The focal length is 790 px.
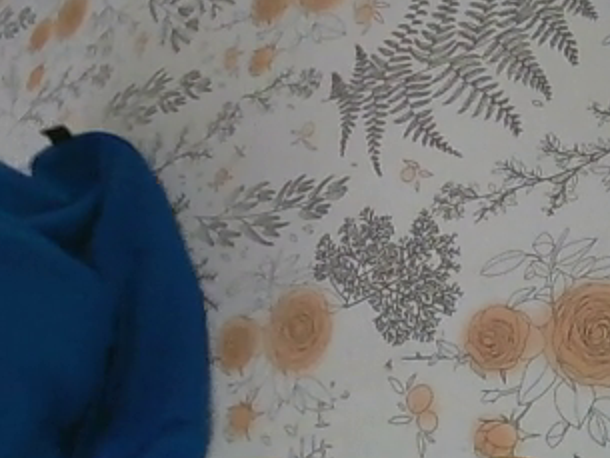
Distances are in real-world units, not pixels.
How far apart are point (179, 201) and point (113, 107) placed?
0.114 meters

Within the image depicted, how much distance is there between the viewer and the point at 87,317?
1.398ft

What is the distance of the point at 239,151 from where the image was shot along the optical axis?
1.463 feet

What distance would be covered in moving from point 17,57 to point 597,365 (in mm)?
542

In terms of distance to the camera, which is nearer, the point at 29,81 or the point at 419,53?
the point at 419,53

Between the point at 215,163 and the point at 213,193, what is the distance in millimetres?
19

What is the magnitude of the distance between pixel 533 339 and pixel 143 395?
0.213m

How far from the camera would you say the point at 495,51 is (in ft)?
1.141

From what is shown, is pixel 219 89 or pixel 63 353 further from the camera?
pixel 219 89

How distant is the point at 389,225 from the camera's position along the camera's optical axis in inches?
14.24

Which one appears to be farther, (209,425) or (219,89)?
(219,89)

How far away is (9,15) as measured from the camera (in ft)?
2.267

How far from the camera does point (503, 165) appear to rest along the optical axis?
32.9 cm

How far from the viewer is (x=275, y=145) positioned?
1.404 feet

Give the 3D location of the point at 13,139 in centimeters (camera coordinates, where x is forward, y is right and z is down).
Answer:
(62.6, -22.2, -6.9)

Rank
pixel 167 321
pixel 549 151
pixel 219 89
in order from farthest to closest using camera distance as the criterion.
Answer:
1. pixel 219 89
2. pixel 167 321
3. pixel 549 151

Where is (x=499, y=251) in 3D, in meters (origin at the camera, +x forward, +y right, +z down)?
(0.320, 0.080, 0.009)

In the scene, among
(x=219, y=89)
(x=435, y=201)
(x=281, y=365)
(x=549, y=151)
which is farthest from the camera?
(x=219, y=89)

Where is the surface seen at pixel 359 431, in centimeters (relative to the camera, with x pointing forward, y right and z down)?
(34.3, 2.4, 8.8)

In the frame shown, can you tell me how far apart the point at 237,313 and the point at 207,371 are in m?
0.034

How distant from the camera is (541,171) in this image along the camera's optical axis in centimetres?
31.7

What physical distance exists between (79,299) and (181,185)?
0.300ft

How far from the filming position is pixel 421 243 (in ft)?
1.141
